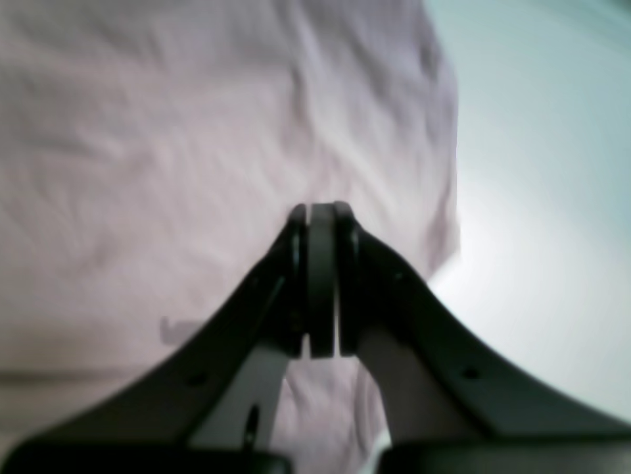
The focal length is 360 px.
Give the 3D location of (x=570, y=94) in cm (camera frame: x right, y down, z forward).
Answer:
(25.0, -13.9, 34.1)

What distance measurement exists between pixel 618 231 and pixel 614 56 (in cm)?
19.6

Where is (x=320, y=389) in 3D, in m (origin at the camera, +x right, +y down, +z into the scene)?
(0.003, 0.095, 0.224)

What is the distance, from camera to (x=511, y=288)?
11.06 inches

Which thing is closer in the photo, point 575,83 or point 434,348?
point 434,348

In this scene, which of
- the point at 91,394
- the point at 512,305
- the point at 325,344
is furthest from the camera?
the point at 512,305

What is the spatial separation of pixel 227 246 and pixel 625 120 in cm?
41.9

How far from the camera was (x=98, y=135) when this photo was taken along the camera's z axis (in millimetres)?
219

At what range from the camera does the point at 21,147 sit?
20.7 cm

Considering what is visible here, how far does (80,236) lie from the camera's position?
0.675 feet

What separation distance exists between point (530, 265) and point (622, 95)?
239 mm

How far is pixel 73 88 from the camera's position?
0.219 metres

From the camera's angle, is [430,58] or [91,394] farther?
[430,58]

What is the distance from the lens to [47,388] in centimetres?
18.7

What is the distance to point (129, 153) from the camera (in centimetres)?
22.1

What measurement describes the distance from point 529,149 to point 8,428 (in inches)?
15.95

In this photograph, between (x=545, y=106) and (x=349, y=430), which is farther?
(x=545, y=106)

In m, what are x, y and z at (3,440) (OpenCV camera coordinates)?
(-0.151, 0.099, 0.178)

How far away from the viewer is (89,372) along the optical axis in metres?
0.193

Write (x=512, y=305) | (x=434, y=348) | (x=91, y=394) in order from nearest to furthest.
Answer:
(x=434, y=348) → (x=91, y=394) → (x=512, y=305)

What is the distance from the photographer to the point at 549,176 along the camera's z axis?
315 millimetres

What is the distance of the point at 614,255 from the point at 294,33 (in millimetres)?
340

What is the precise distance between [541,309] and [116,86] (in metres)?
0.347
